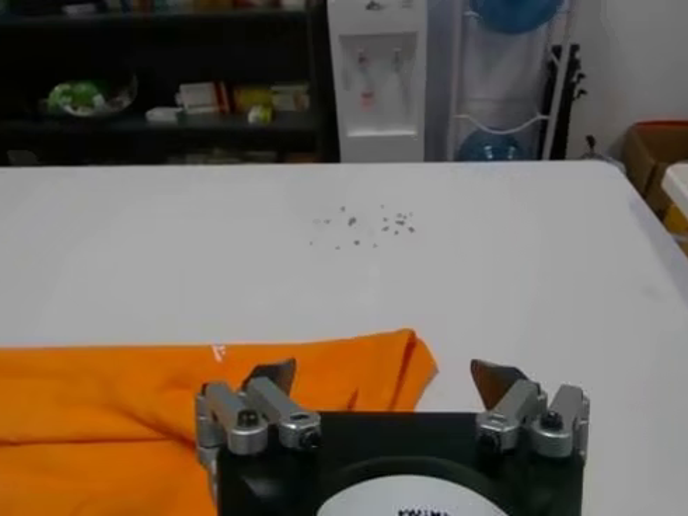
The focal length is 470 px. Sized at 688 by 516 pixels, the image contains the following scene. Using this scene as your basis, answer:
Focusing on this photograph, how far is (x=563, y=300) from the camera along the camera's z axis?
1.330ft

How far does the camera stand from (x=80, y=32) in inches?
73.84

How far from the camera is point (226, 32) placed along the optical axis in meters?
1.788

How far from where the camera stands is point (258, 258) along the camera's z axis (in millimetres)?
495

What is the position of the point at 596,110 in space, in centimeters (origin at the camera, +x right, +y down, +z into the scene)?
(98.7, -57.8, 177.1)

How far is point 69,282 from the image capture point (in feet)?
1.611

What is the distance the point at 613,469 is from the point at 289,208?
42.2 centimetres

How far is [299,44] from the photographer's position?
5.804 feet

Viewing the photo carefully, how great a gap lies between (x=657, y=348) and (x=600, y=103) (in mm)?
1724

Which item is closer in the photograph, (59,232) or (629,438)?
(629,438)

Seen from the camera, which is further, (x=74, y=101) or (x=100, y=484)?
(x=74, y=101)

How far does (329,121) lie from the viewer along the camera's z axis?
5.824 ft

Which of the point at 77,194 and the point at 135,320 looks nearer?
the point at 135,320

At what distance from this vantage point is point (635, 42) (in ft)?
5.308

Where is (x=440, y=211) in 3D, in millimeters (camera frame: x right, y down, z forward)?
(114, -55, 540)

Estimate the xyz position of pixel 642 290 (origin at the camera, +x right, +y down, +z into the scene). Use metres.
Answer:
(0.270, 0.030, 0.406)

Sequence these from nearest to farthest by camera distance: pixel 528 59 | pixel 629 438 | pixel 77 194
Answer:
1. pixel 629 438
2. pixel 77 194
3. pixel 528 59

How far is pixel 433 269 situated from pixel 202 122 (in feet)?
5.123

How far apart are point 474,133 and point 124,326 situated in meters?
1.512

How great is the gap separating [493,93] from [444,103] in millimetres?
190

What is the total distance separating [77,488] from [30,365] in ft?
0.459

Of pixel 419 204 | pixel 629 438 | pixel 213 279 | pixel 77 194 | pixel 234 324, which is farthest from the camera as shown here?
pixel 77 194

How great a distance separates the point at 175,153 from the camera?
208.5 cm
